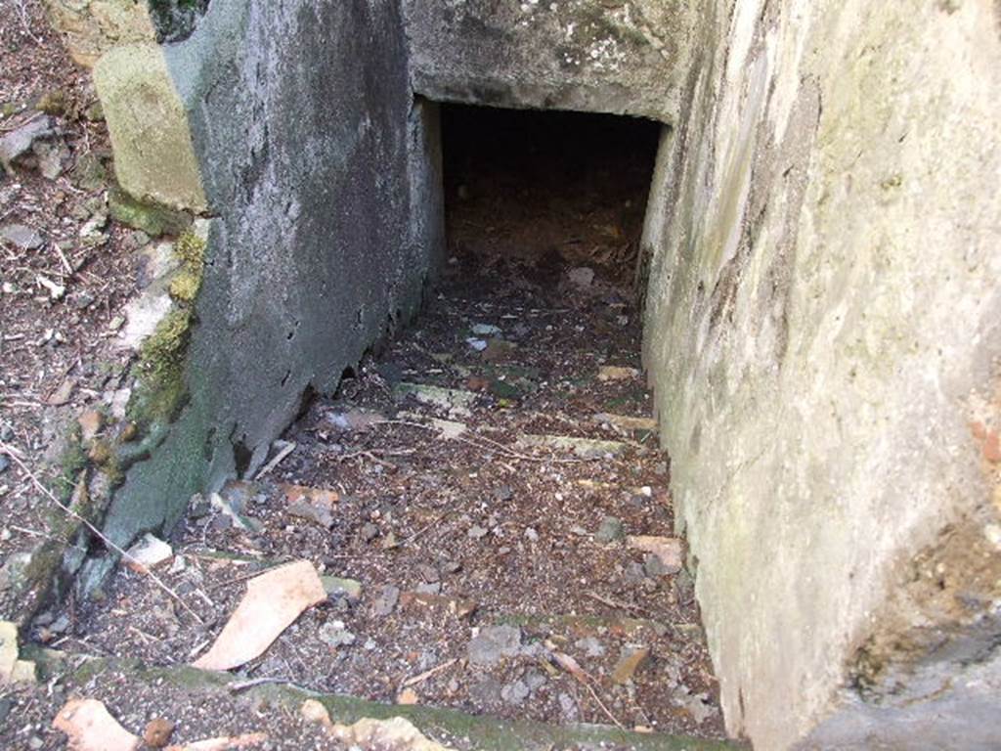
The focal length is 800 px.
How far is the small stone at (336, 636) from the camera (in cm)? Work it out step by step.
Endpoints: (318, 635), (355, 635)
Actual size ≈ 8.0 cm
Size in the image = 355 − 318 = 37 px
Distance from the camera = focal length × actual size / size in the image = 800 × 8.0 / 37 = 173.0 cm
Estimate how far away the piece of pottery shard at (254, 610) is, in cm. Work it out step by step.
Endpoints: (196, 667), (314, 565)
Actual size ≈ 34.4 cm
Size in the image = √((314 − 196)² + (667 − 565)²) = 156 px
Distance from the camera = focal length × actual size / size in the image = 800 × 34.4 / 156 = 176.4 cm
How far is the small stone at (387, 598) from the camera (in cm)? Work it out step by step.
Endpoints: (393, 585), (378, 616)
Actual size ≈ 8.1 cm
Size in the image = √((393 − 378)² + (616 − 585)²) = 34 px
Distance from the camera = focal length × actual size / size in the image = 800 × 8.1 / 34 = 190.6 cm
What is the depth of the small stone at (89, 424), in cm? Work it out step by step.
Endpoints: (89, 408), (89, 440)
Actual size ≈ 7.4 cm
Size in the image = 440 − 408 = 32 px
Distance from the camera = focal length × actual size / size in the image = 800 × 7.4 / 32 = 185.0 cm
